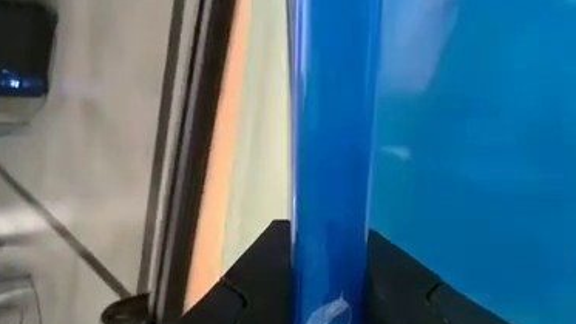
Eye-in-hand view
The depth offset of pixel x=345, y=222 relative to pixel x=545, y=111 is -0.13m.
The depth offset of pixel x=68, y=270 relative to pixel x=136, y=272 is 0.46m.
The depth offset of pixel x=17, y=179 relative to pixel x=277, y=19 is 2.65m.
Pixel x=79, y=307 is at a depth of 2.49m.
